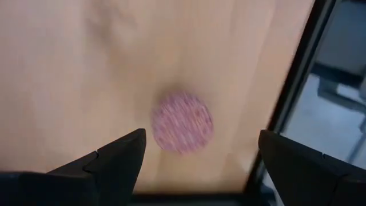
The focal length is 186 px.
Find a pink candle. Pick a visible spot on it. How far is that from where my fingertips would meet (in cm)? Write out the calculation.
Where the fingertips would meet: at (201, 137), depth ≈ 11.0 cm
Pink candle: at (181, 122), depth ≈ 18.3 cm
Ahead = object depth - fingertip depth = 18.3 - 11.0 = 7.3 cm
Right of the fingertips ≈ -1.3 cm
Down from the fingertips ≈ -0.1 cm
Distance = √(ahead² + right² + down²) = √(7.3² + (-1.3)² + (-0.1)²) = 7.4 cm
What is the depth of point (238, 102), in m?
0.235
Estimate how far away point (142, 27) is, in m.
0.182
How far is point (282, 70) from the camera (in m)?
0.234
